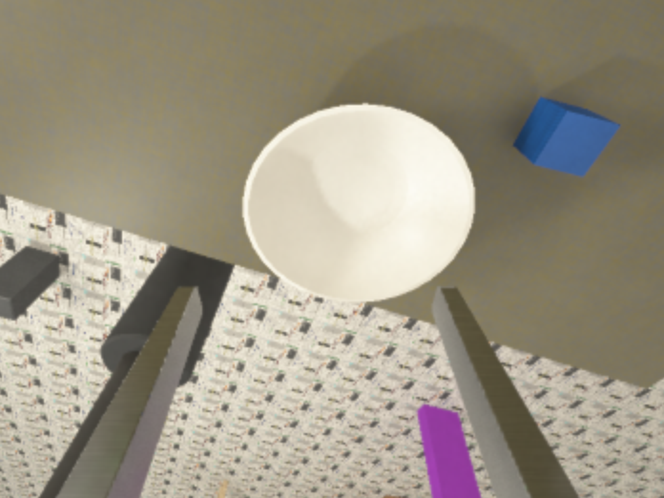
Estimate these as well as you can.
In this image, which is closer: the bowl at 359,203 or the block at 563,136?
the block
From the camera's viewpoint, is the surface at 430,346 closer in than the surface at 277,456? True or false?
true
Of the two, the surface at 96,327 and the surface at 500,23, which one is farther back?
the surface at 96,327
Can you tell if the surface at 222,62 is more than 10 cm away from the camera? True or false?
true
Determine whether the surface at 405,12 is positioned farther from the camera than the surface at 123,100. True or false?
false
